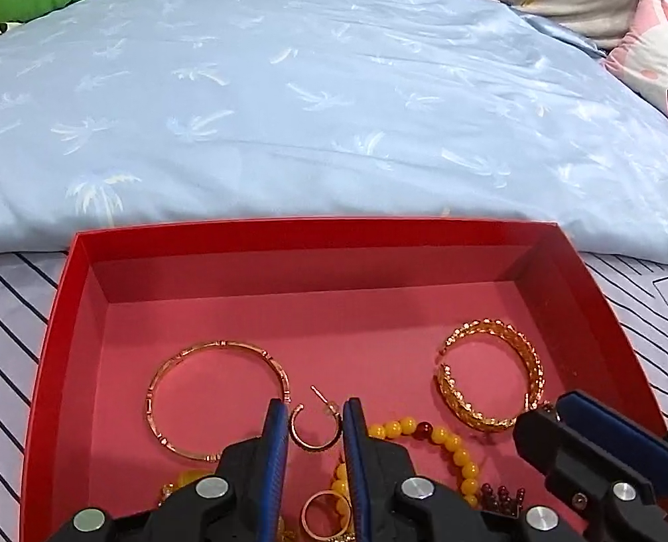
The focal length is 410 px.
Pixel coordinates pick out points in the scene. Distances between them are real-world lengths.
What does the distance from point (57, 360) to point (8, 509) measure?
7.7 cm

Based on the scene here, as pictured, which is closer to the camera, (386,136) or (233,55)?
(386,136)

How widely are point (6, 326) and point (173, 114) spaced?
0.165m

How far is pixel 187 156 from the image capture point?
20.9 cm

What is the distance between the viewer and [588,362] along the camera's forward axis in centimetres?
17.4

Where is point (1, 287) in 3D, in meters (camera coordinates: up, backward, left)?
(-0.005, -0.176, 0.189)

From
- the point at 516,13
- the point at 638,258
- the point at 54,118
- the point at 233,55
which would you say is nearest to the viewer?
the point at 54,118

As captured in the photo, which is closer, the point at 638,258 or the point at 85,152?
the point at 85,152

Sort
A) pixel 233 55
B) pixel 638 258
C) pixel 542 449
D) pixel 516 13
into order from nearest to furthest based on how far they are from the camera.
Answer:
pixel 542 449
pixel 638 258
pixel 233 55
pixel 516 13

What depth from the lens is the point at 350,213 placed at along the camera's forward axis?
20.4 centimetres

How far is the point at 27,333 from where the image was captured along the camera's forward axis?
0.534 feet

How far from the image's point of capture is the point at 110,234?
0.497ft

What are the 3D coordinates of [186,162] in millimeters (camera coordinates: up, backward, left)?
(60, -205, 79)

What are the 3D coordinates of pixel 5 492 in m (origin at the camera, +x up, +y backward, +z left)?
(-0.091, -0.111, 0.139)

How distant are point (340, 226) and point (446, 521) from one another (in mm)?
131

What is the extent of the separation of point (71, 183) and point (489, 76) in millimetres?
415

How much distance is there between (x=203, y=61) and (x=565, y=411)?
13.70 inches

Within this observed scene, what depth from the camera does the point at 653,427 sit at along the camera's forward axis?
0.420 ft

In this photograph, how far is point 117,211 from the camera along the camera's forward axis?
0.588 feet

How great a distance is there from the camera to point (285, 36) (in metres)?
0.368

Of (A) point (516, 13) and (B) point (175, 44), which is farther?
(A) point (516, 13)

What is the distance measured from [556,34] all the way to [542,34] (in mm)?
77

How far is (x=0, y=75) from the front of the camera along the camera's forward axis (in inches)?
11.12
